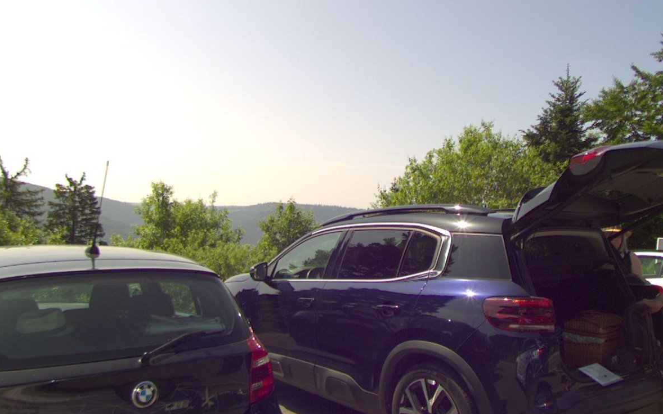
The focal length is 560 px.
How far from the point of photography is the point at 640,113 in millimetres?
21577

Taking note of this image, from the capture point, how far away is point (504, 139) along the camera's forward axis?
23009mm

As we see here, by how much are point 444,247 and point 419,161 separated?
1888 centimetres

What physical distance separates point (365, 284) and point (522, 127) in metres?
22.6

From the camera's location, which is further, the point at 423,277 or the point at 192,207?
the point at 192,207

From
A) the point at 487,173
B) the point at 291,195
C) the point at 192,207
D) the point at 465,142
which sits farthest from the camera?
the point at 291,195

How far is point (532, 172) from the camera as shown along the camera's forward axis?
68.0 ft

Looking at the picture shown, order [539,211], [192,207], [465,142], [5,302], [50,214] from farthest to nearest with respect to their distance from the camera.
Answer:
[50,214], [465,142], [192,207], [539,211], [5,302]

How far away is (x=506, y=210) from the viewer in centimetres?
347

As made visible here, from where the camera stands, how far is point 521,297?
425 centimetres

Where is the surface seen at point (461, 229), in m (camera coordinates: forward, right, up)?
(3.56, 0.83, -0.14)

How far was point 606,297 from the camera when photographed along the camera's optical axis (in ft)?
13.0

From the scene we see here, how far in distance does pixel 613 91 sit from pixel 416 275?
20958mm

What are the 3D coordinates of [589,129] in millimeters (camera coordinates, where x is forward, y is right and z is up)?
(24247, 11028, 3180)

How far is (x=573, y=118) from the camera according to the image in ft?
77.3

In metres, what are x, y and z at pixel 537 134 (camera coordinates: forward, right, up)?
(24.21, 8.81, 2.97)

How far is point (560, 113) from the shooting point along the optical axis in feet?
79.1

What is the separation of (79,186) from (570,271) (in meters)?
61.9

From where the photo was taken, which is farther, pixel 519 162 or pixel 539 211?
pixel 519 162

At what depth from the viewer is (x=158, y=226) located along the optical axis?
18.2 metres

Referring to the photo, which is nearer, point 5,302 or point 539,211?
point 5,302

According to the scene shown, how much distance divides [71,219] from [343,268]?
198 feet

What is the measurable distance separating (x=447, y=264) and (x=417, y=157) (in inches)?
722
